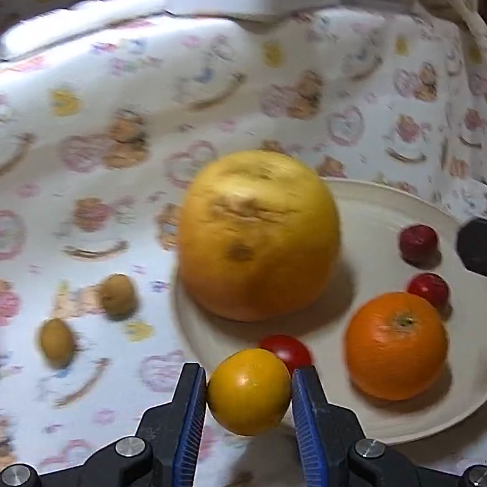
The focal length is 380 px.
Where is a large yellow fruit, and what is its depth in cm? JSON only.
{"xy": [258, 236], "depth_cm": 16.1}
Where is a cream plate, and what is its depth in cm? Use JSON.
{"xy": [372, 210], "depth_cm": 26.2}
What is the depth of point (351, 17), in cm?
22.9
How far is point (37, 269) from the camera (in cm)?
22.1
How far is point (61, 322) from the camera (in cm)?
19.5
